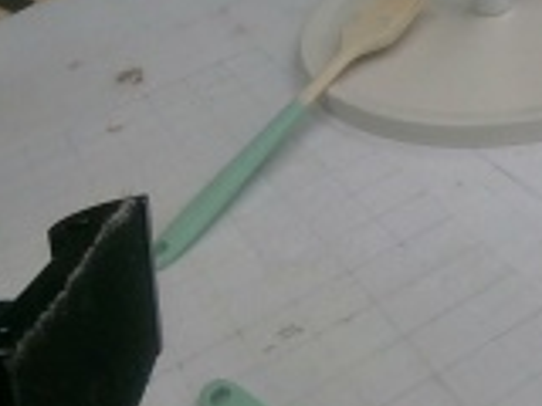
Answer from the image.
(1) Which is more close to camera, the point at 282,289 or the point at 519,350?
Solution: The point at 519,350.
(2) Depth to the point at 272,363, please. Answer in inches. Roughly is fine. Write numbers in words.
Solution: Ten inches.
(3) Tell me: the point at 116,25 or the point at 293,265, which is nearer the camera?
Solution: The point at 293,265.
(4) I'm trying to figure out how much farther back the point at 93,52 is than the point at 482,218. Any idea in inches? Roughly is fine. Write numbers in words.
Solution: Eight inches.
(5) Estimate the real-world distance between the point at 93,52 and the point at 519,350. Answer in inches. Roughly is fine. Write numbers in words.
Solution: Fourteen inches.
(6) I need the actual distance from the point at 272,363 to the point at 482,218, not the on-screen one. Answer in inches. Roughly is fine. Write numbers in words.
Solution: Four inches.
